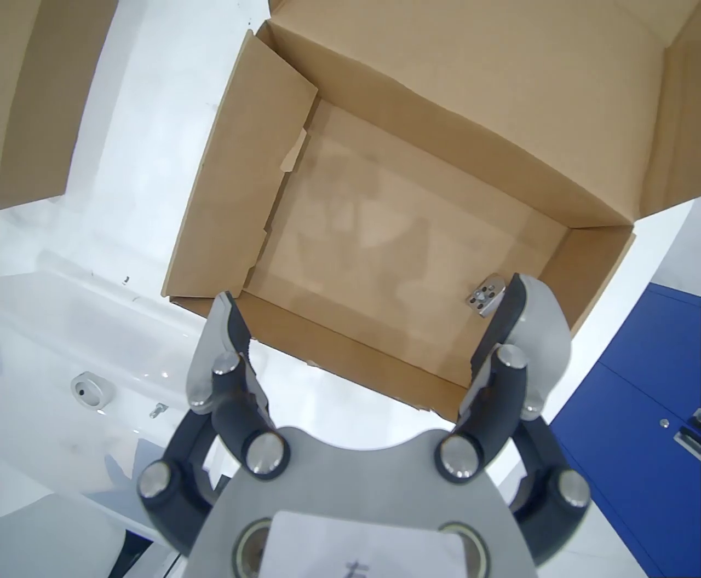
Of the point at column 487, row 77 and the point at column 585, row 346, the one sitting further away is the point at column 585, row 346.
In this photo, of the point at column 388, row 144 and the point at column 557, row 483, the more distant one is the point at column 388, row 144.
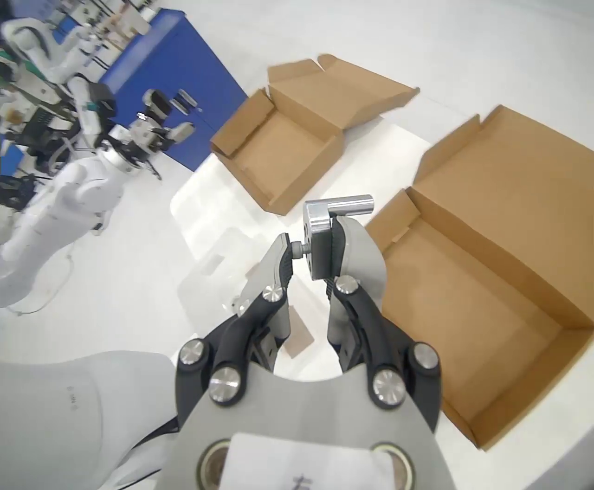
Of the point at column 408, row 11 and the point at column 256, row 72, the one sitting further away is the point at column 256, row 72.
In this photo, of the point at column 303, row 173 and the point at column 462, row 210, the more distant one is the point at column 303, row 173.
